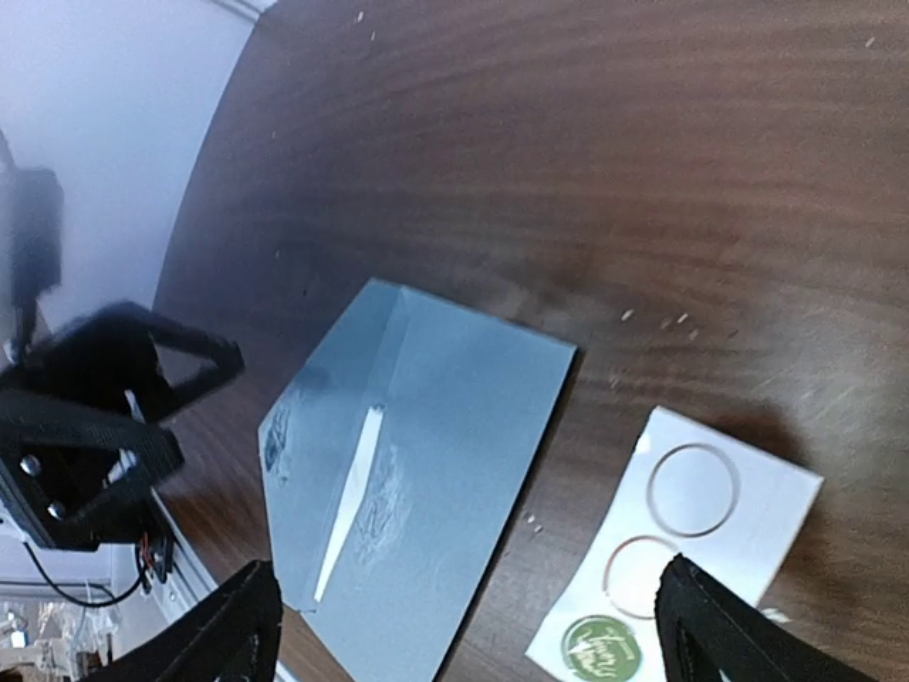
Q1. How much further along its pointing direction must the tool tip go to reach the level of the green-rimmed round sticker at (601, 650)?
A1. Roughly 3.0 cm

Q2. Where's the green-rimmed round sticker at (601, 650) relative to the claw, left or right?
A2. Right

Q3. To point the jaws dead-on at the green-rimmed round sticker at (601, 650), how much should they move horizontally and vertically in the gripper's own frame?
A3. Right by 5.2 cm / down by 8.5 cm

